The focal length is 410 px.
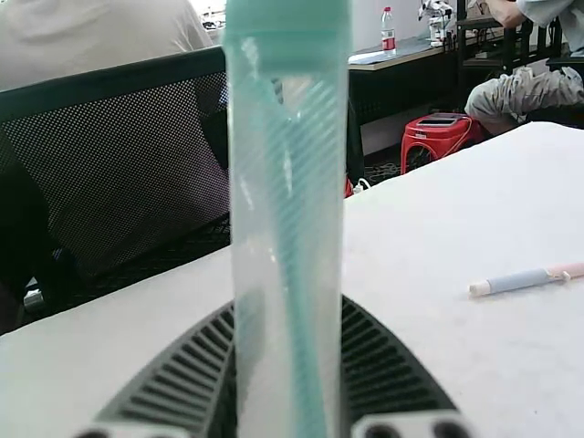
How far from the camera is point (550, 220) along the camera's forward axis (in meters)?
0.43

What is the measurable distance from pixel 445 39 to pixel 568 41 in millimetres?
651

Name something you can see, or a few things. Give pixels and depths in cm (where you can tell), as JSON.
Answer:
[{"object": "mesh chair", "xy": [119, 163]}, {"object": "red stool", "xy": [439, 137], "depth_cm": 195.8}, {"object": "pouch", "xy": [286, 229], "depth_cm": 12.8}]

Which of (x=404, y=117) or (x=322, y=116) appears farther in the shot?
(x=404, y=117)

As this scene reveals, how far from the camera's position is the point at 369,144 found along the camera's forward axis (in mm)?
2593

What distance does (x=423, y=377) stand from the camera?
0.12 meters

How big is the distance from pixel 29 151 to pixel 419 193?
567 mm

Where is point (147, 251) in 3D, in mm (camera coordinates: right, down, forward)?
(-269, 60, 760)

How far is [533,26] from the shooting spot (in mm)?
1844

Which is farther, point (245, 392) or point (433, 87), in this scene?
point (433, 87)

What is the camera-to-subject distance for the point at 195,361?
0.12m

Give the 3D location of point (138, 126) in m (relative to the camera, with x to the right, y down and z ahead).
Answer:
(-0.245, -0.146, 0.653)

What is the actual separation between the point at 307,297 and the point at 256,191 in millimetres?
38

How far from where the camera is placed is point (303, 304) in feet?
0.43

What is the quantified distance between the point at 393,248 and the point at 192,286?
230mm

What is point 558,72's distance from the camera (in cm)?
168.7

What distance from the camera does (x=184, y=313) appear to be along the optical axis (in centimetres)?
42.4

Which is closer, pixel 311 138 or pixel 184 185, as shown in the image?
pixel 311 138
